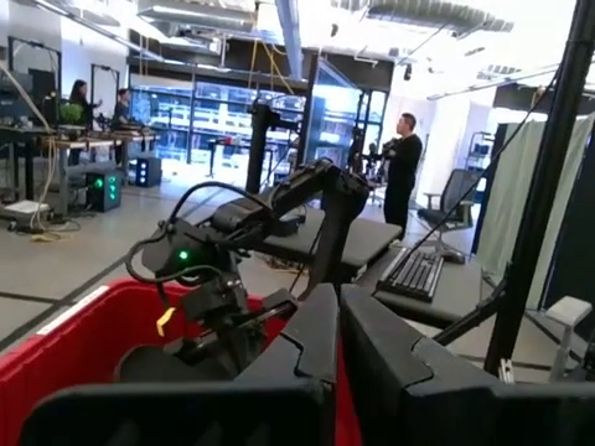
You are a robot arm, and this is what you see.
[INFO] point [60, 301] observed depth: 271.2cm
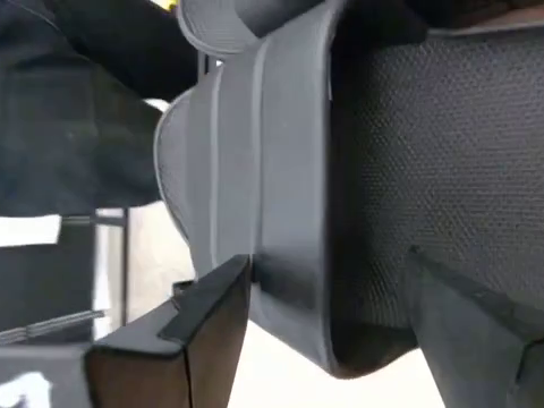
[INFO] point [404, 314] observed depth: 11.9cm
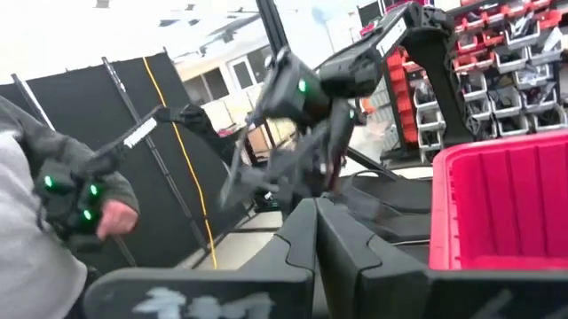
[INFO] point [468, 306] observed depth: 3.6cm
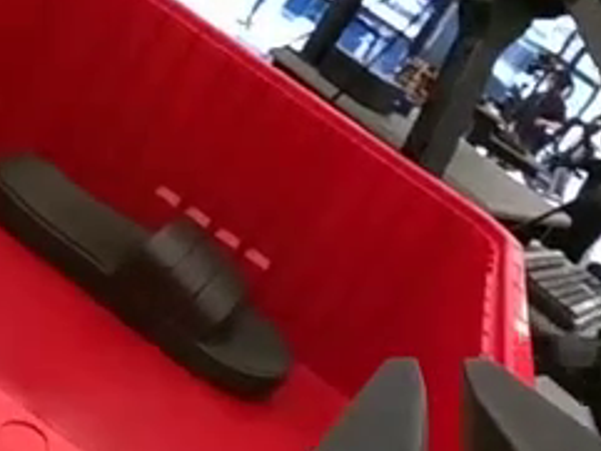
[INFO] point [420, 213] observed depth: 66.4cm
